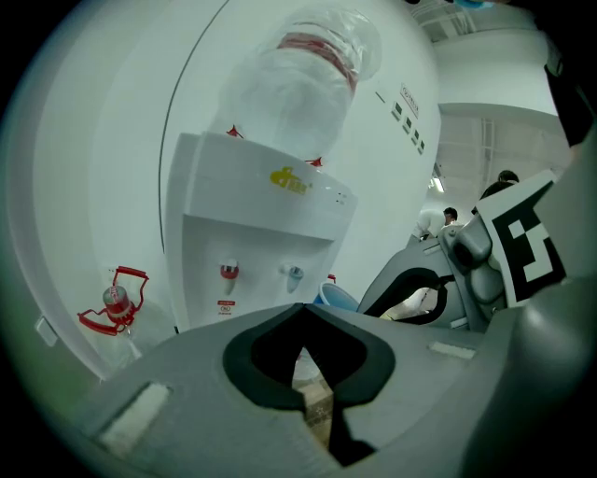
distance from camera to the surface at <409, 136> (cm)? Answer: 63.0
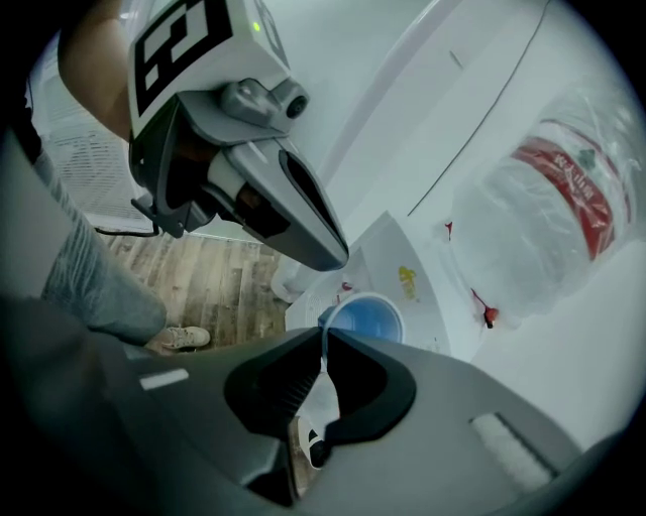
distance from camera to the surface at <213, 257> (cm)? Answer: 83.9
